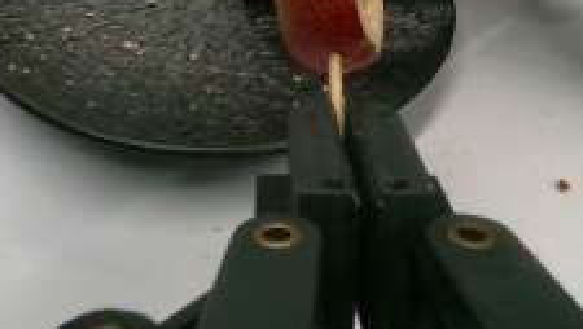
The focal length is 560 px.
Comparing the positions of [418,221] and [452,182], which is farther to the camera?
[452,182]

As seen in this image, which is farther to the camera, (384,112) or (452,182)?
(452,182)

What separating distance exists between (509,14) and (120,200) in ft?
0.694

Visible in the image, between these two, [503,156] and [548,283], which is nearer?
[548,283]

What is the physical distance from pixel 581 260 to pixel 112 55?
184mm

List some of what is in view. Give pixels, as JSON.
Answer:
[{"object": "thin wooden skewer", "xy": [332, 81]}]

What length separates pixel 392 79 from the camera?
21.4cm

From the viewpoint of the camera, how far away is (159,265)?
0.579ft

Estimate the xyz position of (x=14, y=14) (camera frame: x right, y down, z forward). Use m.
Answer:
(-0.111, -0.060, 0.217)

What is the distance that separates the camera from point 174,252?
18.0cm

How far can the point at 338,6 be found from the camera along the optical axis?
11.0 centimetres

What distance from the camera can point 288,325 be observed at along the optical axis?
0.190 feet

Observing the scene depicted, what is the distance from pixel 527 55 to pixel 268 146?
149 millimetres

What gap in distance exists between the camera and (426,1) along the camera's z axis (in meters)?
0.247

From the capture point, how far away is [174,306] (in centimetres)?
16.9

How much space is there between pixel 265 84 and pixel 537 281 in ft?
0.538

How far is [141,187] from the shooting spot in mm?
194

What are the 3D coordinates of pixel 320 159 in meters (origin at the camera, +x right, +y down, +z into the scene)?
(0.004, -0.001, 0.089)
